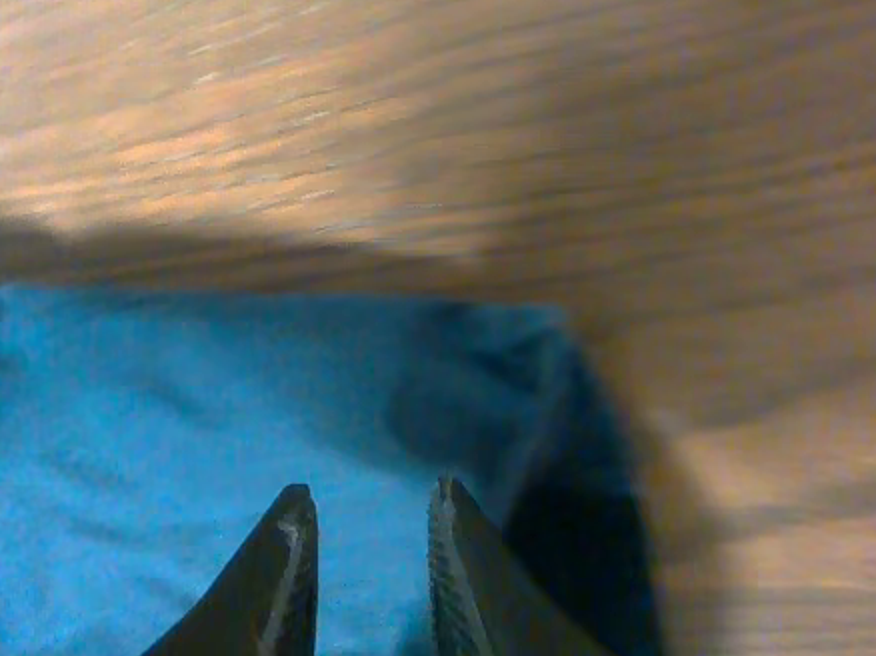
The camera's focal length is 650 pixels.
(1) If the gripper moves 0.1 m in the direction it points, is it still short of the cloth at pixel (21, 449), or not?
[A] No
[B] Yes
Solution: A
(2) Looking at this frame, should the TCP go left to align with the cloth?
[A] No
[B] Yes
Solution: B
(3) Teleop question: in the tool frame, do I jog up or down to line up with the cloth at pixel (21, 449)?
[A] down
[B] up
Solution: A
